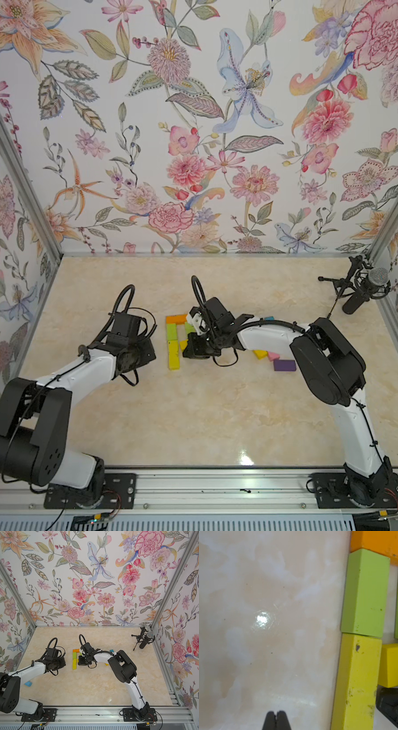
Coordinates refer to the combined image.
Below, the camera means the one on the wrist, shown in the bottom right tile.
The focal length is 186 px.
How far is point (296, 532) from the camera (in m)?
0.135
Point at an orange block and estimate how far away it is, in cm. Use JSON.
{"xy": [392, 540], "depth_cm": 14.8}
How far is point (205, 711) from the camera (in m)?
0.114
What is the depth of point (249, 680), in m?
0.124
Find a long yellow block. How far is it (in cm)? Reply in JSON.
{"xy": [355, 700], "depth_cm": 13.6}
